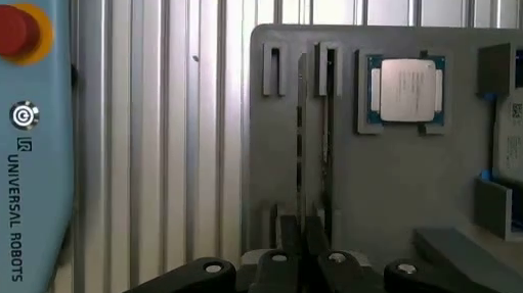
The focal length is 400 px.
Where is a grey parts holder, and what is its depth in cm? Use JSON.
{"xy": [397, 181], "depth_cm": 28.6}
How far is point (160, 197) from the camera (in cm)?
28.9
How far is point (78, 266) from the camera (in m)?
0.290
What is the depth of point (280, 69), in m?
0.262
